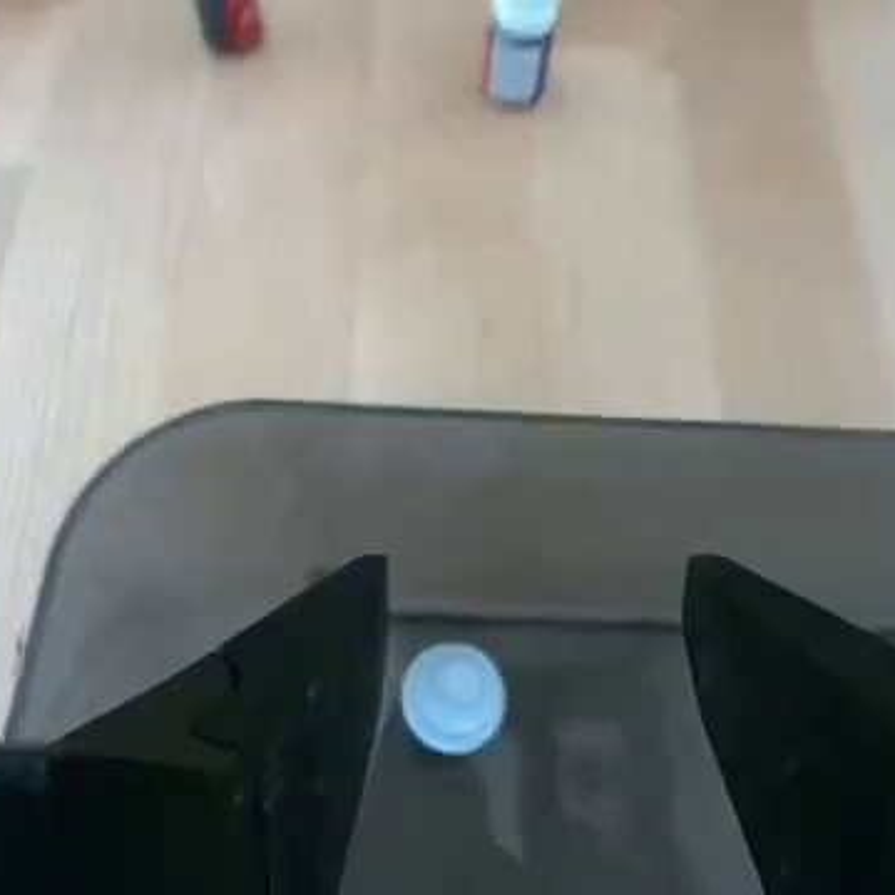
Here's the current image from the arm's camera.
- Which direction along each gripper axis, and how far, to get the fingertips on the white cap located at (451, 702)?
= Left 1.0 cm, down 2.8 cm, forward 1.5 cm
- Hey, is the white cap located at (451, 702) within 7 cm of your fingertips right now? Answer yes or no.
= Yes
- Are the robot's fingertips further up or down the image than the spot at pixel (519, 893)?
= Up
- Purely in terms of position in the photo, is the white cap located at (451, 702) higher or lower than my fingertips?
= Lower
